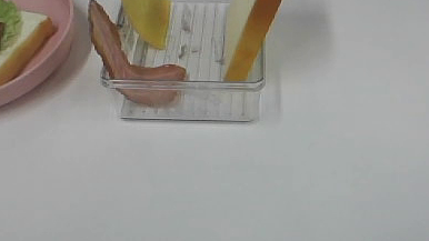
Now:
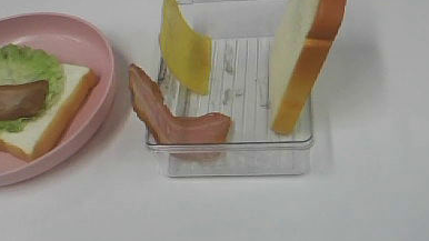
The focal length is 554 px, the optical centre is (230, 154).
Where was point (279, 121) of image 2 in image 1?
[232, 70]
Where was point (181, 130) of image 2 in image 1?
[137, 76]
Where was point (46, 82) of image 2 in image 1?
[2, 24]
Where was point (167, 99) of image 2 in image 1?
[124, 47]
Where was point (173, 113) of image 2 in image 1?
[130, 62]
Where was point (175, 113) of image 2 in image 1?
[131, 62]
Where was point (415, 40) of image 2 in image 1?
[361, 13]
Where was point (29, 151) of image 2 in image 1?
out of view
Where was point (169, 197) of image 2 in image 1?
[122, 136]
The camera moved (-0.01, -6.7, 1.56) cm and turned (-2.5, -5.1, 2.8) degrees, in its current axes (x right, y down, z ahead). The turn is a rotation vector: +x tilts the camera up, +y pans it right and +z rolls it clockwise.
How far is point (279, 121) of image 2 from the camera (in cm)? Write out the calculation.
In image 1: (232, 70)
Lens distortion: small
Without the rotation = (232, 70) rotated by (2.5, 5.1, -2.8) degrees = (277, 43)
Shift in y = 43 - 121 = -78 px
Pixels from centre = 43 - 154 = -111 px
Depth = (focal length * move down - pixels from centre * move ahead) / shift = (554 * (-6.7) - (-111) * 1.56) / (-78) = (-3711.8 - (-173.16)) / (-78) = -3538.64 / (-78) = 45.4 cm
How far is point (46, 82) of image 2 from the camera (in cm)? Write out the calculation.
In image 1: (2, 24)
Lens distortion: small
Without the rotation = (2, 24) rotated by (2.5, 5.1, -2.8) degrees = (49, 13)
Shift in y = 13 - 82 = -69 px
Pixels from centre = 13 - 154 = -141 px
Depth = (focal length * move down - pixels from centre * move ahead) / shift = (554 * (-6.7) - (-141) * 1.56) / (-69) = (-3711.8 - (-219.96)) / (-69) = -3491.84 / (-69) = 50.6 cm
